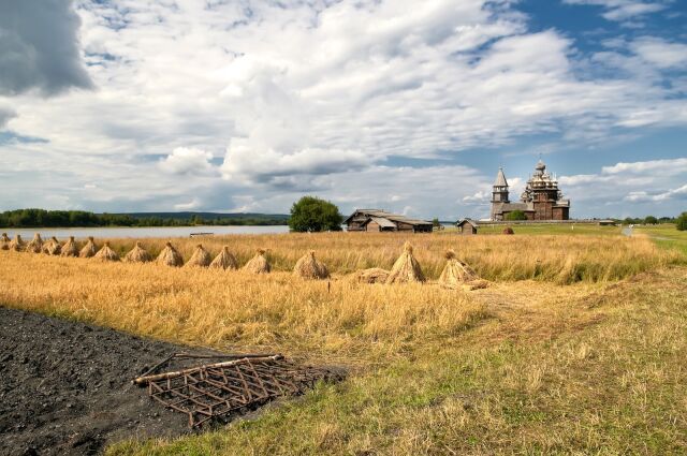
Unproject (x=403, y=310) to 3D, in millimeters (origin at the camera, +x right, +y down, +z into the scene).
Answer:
(1469, 2038, 11680)

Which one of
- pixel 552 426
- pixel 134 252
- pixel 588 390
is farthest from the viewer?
pixel 134 252

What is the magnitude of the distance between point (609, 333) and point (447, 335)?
3292mm

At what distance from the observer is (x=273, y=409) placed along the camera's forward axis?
6457 millimetres

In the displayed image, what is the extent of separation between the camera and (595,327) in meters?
9.95

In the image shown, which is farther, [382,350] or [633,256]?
[633,256]

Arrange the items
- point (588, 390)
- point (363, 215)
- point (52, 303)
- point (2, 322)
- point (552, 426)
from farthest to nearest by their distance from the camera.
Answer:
point (363, 215) → point (52, 303) → point (2, 322) → point (588, 390) → point (552, 426)

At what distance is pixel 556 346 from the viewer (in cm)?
852

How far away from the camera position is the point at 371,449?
15.4 ft

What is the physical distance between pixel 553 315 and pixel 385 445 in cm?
890

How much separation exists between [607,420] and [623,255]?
1942 centimetres

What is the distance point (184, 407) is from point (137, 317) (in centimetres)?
613

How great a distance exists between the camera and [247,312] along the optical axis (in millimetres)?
11844

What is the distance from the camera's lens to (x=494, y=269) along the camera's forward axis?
854 inches

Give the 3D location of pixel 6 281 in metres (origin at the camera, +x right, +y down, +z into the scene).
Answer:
(-12.90, 2.06, 18.16)

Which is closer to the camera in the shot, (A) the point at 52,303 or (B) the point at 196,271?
(A) the point at 52,303

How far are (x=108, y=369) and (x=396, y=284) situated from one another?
9679mm

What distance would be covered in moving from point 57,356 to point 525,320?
10268mm

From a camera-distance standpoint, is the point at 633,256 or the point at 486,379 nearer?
the point at 486,379

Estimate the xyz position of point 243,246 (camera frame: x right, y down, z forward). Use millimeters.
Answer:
(-6609, 1202, 31188)

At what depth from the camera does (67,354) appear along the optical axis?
8570 mm

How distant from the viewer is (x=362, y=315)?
11.9 metres

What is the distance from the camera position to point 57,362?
820cm
